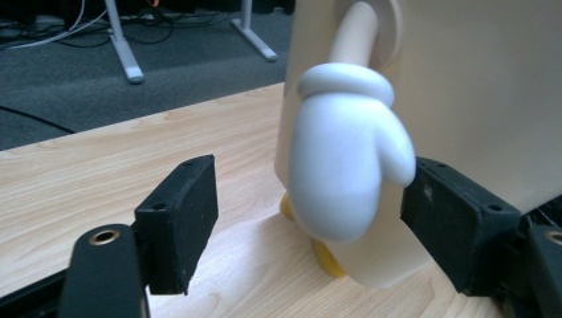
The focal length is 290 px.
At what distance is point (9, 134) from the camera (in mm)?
1037

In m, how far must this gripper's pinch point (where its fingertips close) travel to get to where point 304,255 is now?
0.19

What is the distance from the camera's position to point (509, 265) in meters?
0.07

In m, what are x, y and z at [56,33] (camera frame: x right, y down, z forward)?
(-1.157, -0.647, 1.465)

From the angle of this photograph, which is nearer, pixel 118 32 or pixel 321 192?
pixel 321 192

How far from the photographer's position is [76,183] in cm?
28.5

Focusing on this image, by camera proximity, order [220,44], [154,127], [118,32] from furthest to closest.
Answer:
[220,44] > [118,32] > [154,127]

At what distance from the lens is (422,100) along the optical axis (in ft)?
0.33

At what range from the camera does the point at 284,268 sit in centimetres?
26.7

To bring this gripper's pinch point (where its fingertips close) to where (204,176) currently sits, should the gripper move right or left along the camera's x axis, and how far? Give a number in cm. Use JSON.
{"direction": "left", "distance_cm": 3.3}

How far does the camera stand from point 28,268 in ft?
0.75

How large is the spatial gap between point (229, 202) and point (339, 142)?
0.24 m

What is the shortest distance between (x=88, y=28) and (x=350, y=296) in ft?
6.12

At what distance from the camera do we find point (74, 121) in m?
1.13

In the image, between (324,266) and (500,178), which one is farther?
(324,266)

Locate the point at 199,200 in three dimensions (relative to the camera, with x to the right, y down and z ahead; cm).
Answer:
(-2.4, 1.2, 8.2)

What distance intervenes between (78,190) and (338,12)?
0.965 ft

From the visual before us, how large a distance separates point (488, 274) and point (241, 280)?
8.61 inches

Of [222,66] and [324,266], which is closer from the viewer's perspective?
[324,266]

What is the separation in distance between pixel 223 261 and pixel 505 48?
246 millimetres

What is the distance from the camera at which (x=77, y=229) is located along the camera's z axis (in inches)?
10.06

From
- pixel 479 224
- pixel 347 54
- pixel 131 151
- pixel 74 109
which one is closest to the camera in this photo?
pixel 479 224

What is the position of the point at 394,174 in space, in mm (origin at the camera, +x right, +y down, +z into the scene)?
(27, 3, 68)

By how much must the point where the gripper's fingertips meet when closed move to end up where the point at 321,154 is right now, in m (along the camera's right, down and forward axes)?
(0.001, -0.009, -0.035)

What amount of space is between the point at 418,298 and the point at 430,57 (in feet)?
0.83

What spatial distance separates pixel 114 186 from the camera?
29.0cm

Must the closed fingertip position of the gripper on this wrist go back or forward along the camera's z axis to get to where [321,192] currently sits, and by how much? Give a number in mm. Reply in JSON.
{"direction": "back", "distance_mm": 34}
